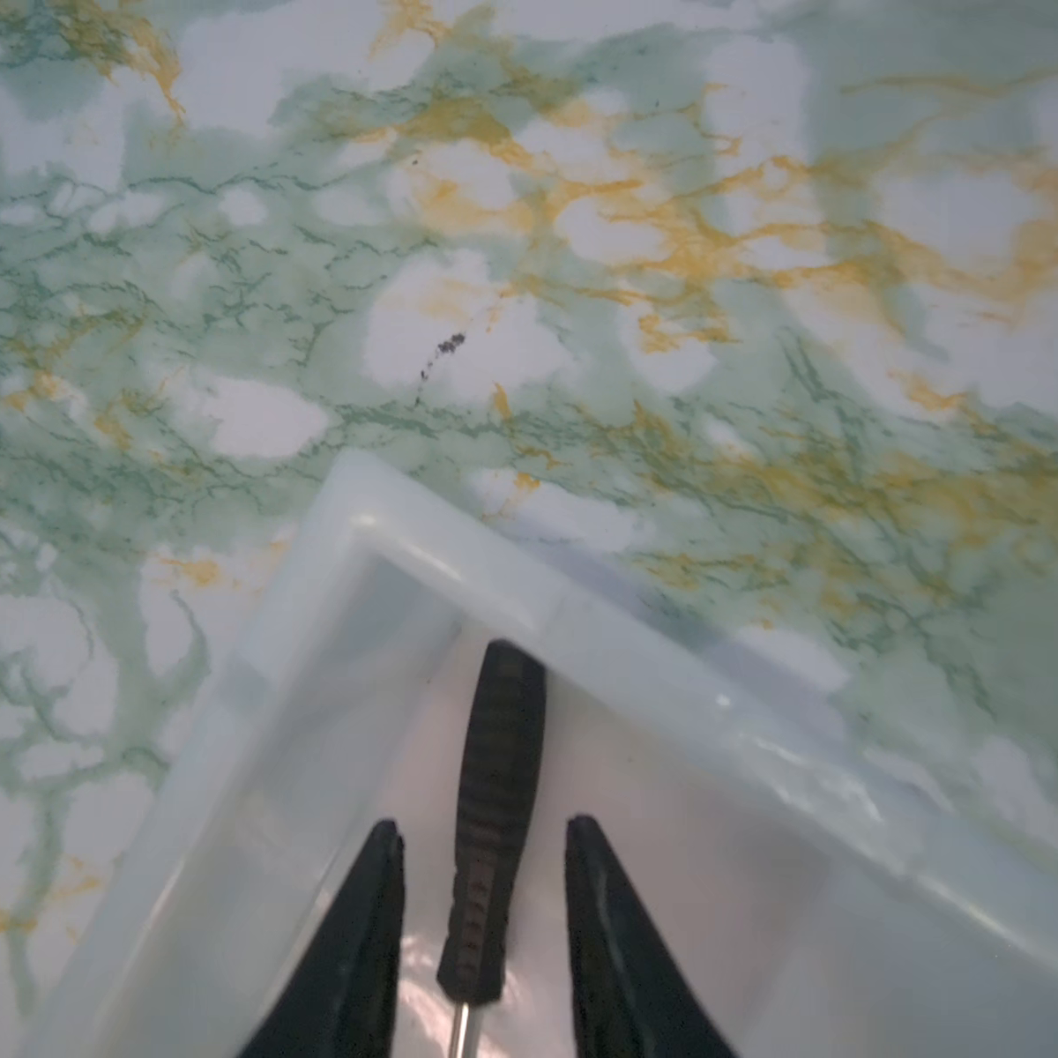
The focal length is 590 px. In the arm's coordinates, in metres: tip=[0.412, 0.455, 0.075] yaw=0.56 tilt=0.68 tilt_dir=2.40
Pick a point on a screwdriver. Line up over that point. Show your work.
Screwdriver: pixel (506, 718)
Spot straight below the gripper: (503, 783)
Offset right in the picture ≈ 0.001 m
Offset up in the picture ≈ 0.013 m
Picture right, in the arm's axes = (cos(yaw), sin(yaw)) = (cos(0.56), sin(0.56)) = (0.847, 0.531)
Picture up, in the arm's axes = (-sin(yaw), cos(yaw)) = (-0.531, 0.847)
Move = offset right * picture right + offset up * picture up = 0.001 * (0.847, 0.531) + 0.013 * (-0.531, 0.847) = (-0.006, 0.012) m
Target = tip + move = (0.412, 0.455) + (-0.006, 0.012) = (0.406, 0.467) m
Distance to move = sqrt((-0.006)^2 + 0.012^2) = 0.013 m
Already lined up (within 0.02 m)? 0.013 < 0.02, so yes
